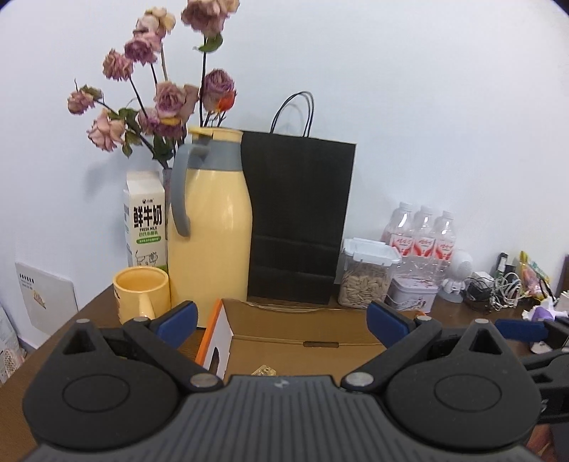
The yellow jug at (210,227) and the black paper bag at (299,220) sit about 0.20 m from each other.
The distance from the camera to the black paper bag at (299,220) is 0.51 m.
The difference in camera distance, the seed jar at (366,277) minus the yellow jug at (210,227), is 0.14 m.
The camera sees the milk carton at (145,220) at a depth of 0.45 m.
